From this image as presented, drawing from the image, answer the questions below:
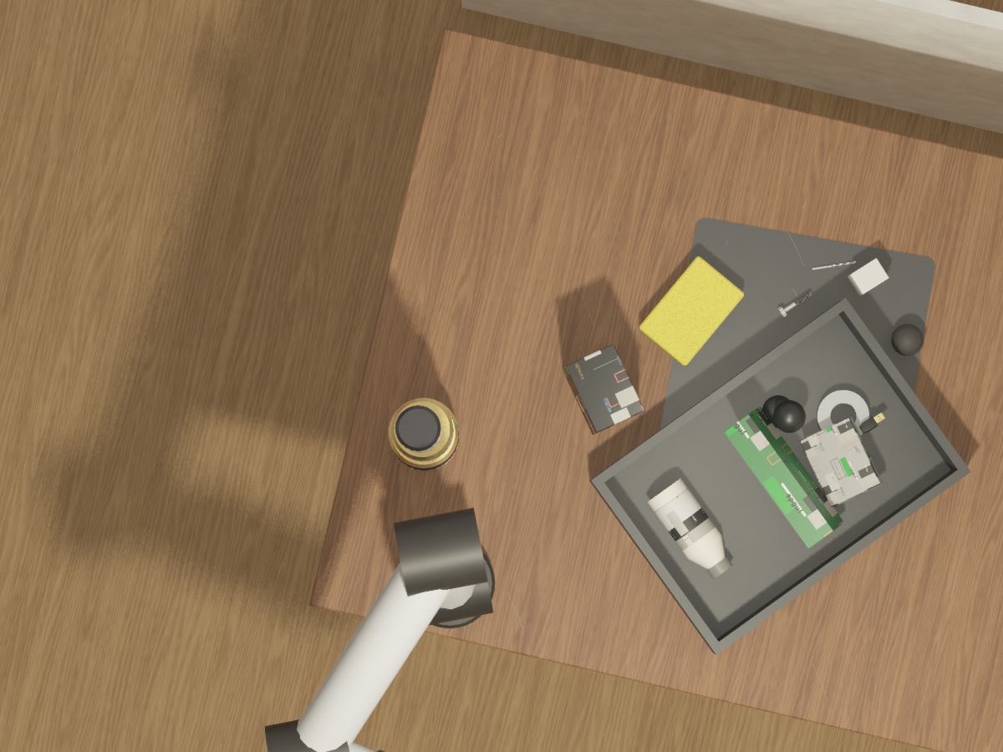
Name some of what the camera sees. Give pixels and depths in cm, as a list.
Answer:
- block [868, 276]: 502.8 cm

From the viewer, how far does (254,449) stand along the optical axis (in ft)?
19.33

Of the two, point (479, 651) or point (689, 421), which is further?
point (479, 651)

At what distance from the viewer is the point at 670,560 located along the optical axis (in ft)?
16.58

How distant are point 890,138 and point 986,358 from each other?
296mm

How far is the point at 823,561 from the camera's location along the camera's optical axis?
16.586 feet

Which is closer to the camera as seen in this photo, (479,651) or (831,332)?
(831,332)

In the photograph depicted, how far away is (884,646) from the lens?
5.06 metres

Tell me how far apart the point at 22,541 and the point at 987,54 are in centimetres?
161.9

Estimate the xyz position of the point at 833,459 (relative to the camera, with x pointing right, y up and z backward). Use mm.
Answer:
(404, -102, -5009)

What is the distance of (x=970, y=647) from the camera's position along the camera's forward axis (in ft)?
16.59

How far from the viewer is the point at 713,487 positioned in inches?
199.11

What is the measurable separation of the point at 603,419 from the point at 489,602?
0.26 metres

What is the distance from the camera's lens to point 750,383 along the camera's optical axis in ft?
16.61

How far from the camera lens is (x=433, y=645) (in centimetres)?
588.5

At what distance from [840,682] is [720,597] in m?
0.18

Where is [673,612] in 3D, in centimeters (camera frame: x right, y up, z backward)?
(21.1, -29.1, -505.6)
